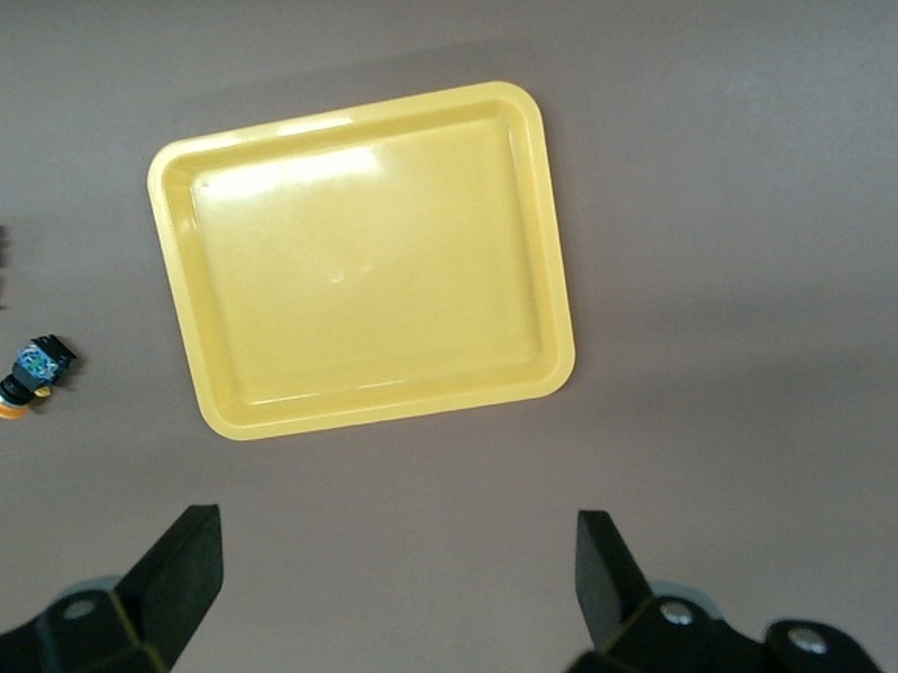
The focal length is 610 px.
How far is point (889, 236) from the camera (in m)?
0.51
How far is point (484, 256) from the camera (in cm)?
53.1
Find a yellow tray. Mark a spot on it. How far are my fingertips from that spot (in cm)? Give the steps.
Where the fingertips would meet: at (404, 520), depth ≈ 16.4 cm
Yellow tray: at (364, 259), depth ≈ 53.7 cm
Ahead = object depth − fingertip depth = 53.7 − 16.4 = 37.3 cm
Right of the fingertips ≈ -6.0 cm
Down from the fingertips ≈ -9.6 cm
Total distance = √(ahead² + right² + down²) = √(37.3² + (-6.0)² + (-9.6)²) = 39.0 cm
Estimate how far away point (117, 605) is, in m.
0.11
